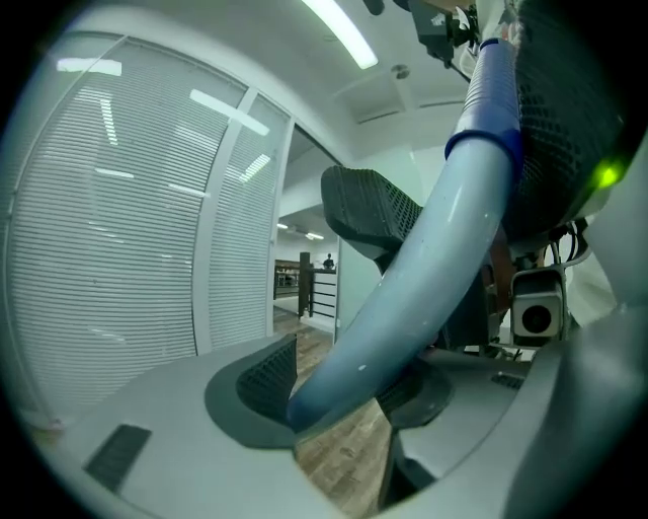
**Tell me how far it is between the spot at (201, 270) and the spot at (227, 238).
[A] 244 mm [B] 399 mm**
A

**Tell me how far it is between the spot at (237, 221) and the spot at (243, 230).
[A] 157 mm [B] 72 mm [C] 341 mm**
B

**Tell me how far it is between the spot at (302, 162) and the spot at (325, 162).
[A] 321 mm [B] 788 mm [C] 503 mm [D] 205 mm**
B

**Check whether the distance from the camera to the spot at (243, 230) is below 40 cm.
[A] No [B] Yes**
A

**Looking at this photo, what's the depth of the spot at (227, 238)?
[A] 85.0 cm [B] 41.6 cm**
A

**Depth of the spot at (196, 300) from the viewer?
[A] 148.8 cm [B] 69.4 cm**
B

